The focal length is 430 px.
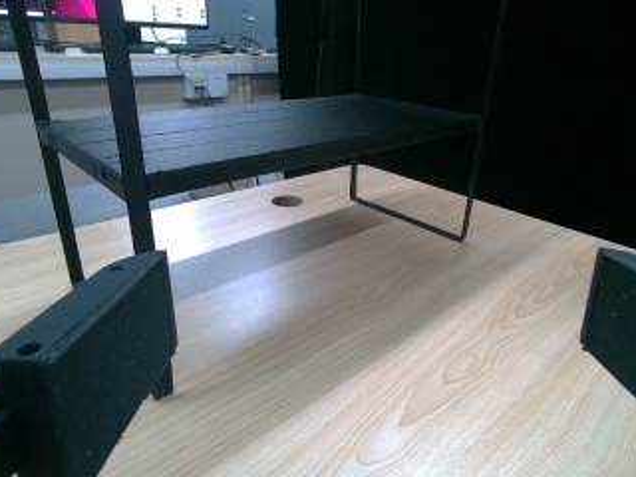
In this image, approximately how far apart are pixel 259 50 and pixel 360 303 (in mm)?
1833

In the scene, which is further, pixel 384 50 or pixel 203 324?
pixel 384 50

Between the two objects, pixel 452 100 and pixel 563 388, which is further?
pixel 452 100

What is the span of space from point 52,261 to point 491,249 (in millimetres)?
534

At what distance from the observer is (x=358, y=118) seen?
0.443 meters

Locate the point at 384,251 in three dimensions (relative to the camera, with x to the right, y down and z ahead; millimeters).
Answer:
(84, 16, 541)

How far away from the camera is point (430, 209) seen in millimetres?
665

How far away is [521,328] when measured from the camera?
39.8cm

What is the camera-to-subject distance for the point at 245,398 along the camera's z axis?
0.316 metres

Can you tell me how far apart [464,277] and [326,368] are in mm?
220

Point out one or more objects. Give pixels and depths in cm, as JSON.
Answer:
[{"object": "shelf", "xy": [257, 134], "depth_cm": 35.0}]

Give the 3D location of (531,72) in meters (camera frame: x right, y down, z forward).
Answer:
(0.570, -0.443, 1.130)

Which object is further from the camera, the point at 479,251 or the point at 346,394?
the point at 479,251

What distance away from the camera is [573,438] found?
0.935 ft

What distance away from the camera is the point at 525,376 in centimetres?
33.9

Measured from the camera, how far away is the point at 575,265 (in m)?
0.517

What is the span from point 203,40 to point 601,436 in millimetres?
2128

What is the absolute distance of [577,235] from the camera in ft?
1.968
